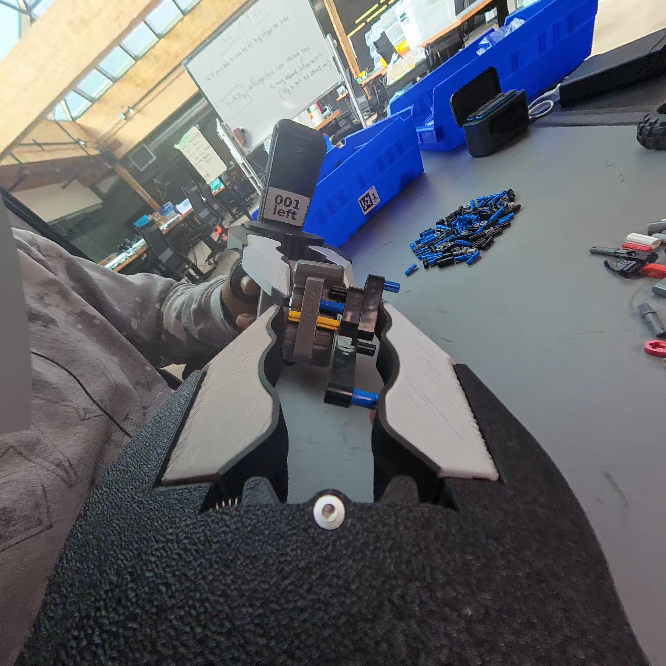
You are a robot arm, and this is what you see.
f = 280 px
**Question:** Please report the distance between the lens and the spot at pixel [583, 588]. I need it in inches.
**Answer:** 1.8

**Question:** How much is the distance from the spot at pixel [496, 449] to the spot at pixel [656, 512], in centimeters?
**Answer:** 11.2

